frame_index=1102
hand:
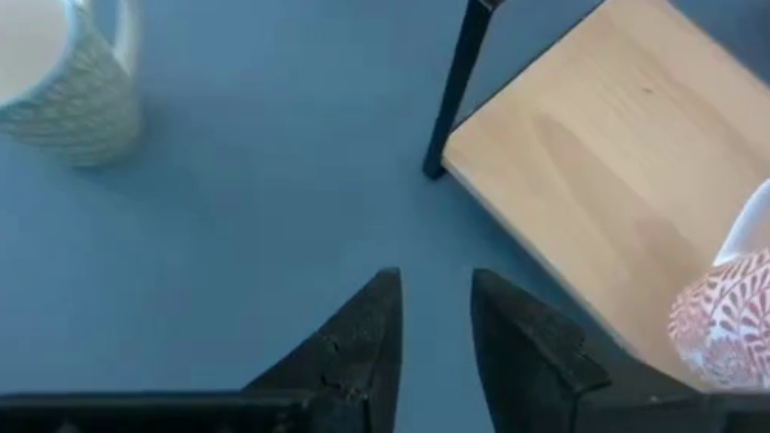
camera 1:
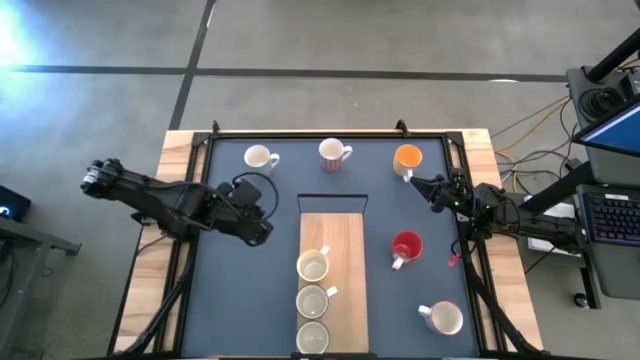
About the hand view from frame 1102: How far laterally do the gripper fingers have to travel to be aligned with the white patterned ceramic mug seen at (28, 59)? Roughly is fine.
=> Left by 23 cm.
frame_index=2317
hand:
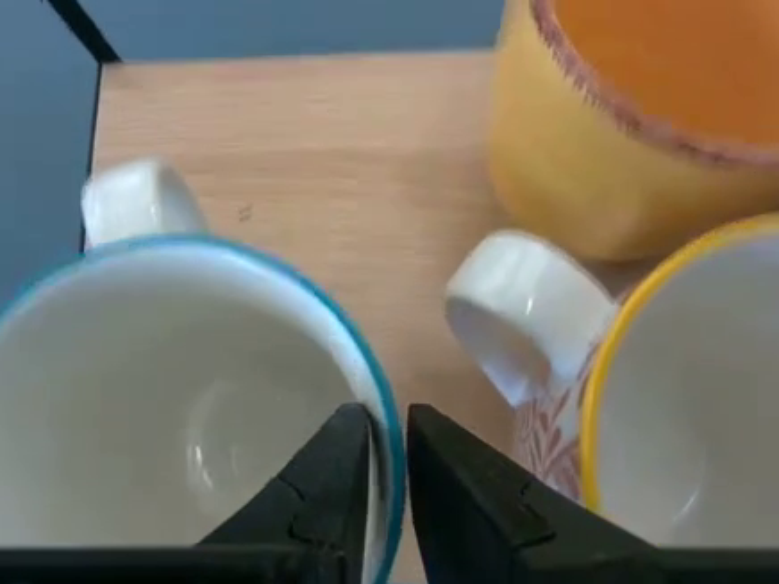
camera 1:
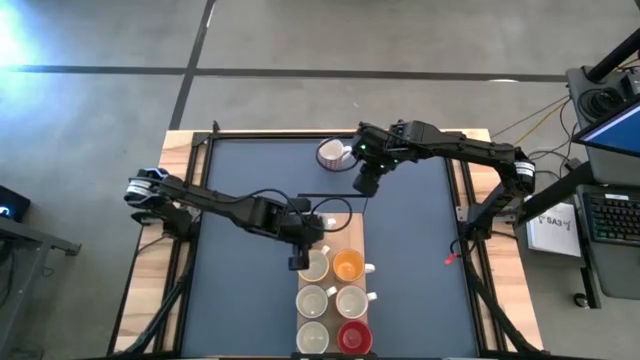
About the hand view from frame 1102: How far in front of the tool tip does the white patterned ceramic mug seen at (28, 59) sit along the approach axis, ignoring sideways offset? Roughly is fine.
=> 21 cm.
